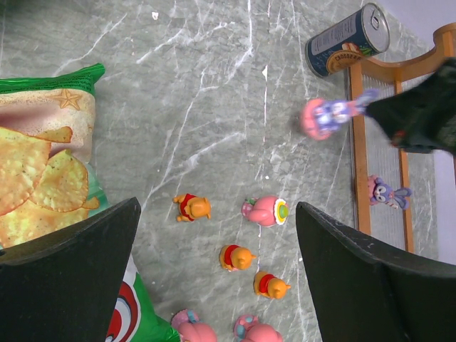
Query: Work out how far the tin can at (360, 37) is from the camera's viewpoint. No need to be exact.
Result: Around 402 mm.
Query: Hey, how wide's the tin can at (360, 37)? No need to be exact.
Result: Around 65 mm.
